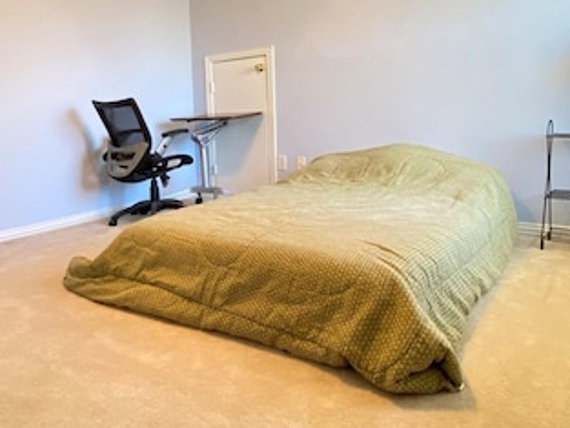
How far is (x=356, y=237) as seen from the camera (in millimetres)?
1878

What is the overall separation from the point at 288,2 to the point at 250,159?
1439mm

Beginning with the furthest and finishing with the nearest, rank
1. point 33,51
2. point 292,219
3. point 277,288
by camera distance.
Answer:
1. point 33,51
2. point 292,219
3. point 277,288

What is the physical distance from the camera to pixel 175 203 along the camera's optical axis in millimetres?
4026

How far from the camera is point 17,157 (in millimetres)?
3327

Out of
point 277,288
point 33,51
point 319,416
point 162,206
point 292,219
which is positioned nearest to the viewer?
point 319,416

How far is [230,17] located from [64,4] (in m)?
1.49

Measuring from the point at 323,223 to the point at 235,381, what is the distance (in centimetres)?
76

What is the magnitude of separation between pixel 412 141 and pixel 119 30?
8.45 ft

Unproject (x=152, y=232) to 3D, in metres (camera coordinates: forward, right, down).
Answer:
(2.14, -0.60, 0.07)

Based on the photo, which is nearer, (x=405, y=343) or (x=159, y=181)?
(x=405, y=343)

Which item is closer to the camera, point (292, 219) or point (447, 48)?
point (292, 219)

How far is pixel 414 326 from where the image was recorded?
156cm

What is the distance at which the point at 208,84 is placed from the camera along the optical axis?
15.1 ft

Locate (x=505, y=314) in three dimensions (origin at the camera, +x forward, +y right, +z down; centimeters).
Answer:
(213, 86, 38)

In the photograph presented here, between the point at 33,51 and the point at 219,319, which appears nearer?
the point at 219,319

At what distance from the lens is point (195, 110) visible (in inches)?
187

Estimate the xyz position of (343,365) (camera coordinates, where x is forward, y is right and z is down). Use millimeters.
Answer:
(1699, 173, 473)

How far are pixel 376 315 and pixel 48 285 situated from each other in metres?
1.68

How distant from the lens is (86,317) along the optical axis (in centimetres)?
205

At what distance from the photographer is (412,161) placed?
3078mm

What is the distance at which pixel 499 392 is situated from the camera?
1.60 meters

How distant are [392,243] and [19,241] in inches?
105
